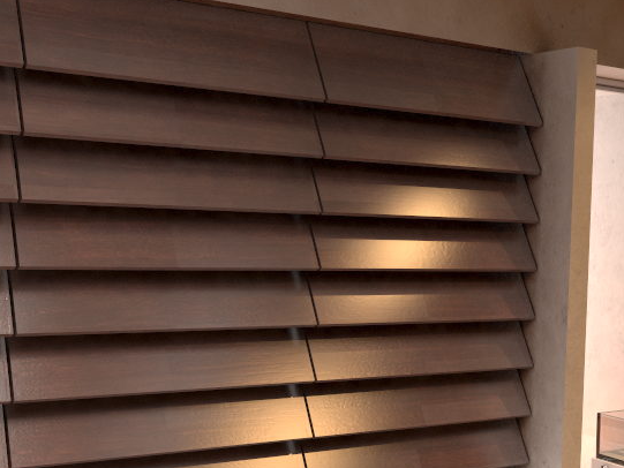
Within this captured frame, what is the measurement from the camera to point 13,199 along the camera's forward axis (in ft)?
9.69

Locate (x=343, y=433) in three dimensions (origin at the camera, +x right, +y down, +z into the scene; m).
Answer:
(0.11, 0.69, 3.52)

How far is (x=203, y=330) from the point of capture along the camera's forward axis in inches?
129

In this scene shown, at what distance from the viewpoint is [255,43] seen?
3410 millimetres

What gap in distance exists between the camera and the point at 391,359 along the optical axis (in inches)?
143

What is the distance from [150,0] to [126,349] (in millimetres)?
1098

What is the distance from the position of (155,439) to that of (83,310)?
0.46m

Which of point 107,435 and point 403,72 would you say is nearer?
point 107,435

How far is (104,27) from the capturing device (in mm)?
3147

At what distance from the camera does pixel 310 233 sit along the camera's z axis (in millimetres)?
3521

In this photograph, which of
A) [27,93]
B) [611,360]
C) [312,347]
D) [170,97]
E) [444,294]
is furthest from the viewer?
[611,360]

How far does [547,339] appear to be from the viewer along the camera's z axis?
3.89 meters

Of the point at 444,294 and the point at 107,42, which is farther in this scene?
the point at 444,294

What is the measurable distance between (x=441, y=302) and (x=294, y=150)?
834 millimetres

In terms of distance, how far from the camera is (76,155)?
311 centimetres

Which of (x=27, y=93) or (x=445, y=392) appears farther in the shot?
(x=445, y=392)

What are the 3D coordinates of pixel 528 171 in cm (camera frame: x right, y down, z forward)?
(84, -24, 390)

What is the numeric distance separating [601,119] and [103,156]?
95.7 inches

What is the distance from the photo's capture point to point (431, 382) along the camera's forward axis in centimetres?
380

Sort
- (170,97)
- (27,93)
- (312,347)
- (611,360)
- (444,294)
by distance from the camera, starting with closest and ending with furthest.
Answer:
1. (27,93)
2. (170,97)
3. (312,347)
4. (444,294)
5. (611,360)

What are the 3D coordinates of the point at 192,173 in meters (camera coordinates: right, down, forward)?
(-0.38, -0.19, 3.27)

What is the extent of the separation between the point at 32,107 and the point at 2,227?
352mm

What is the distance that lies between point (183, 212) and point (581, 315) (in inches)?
61.9
